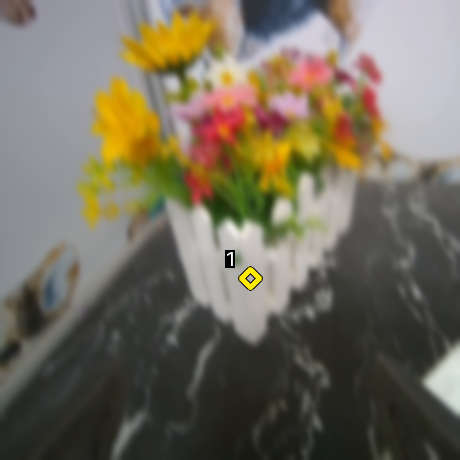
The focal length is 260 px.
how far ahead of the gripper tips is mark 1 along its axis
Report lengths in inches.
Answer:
3.4 inches
